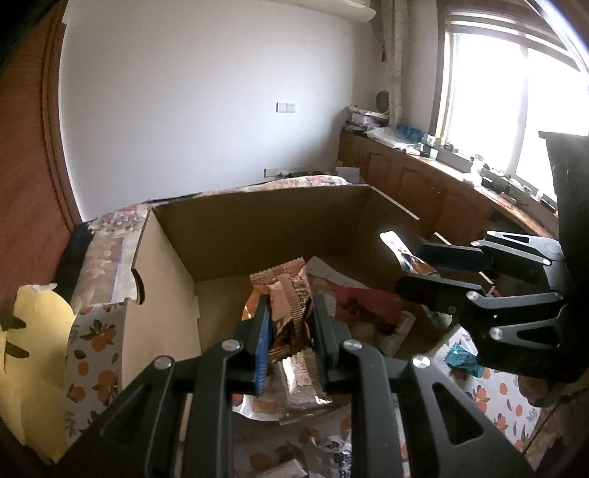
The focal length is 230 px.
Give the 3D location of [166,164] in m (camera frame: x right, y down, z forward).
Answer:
(-1.017, -0.648, 1.544)

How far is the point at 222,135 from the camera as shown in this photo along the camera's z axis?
1619 millimetres

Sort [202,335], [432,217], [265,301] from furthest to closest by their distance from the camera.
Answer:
[432,217] > [202,335] > [265,301]

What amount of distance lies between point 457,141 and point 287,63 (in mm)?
1562

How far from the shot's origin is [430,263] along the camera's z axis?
0.145 m

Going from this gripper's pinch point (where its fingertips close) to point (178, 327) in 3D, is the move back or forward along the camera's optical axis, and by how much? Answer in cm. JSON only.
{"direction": "forward", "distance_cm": 5.9}

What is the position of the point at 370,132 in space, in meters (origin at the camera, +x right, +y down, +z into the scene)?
(0.651, -0.942, 1.652)

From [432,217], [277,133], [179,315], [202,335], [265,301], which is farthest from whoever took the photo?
[277,133]

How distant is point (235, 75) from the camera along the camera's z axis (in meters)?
1.353

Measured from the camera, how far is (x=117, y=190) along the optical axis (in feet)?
4.724

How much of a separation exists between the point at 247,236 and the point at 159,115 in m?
1.680

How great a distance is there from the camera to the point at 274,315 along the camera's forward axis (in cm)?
10.7

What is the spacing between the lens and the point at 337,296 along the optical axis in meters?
0.251

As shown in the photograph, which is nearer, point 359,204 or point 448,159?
point 359,204

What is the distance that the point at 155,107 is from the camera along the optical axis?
123.7cm

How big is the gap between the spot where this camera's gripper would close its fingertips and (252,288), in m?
0.184

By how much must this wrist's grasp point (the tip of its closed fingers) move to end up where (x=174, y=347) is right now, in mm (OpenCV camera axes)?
(-102, 55, 30)

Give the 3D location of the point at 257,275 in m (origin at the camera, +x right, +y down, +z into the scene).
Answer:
(-0.022, 0.020, 0.137)

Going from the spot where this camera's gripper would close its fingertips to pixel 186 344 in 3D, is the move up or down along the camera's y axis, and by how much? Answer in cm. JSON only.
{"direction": "down", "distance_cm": 6.4}

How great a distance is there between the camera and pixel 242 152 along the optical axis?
69.89 inches

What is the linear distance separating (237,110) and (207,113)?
248 mm

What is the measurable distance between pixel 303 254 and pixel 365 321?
0.147 m

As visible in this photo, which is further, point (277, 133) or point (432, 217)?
point (277, 133)

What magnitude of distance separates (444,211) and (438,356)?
52.48 inches

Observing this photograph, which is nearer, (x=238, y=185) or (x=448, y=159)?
(x=448, y=159)

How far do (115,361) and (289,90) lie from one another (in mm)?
2023

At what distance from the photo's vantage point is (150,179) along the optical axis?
1.543 metres
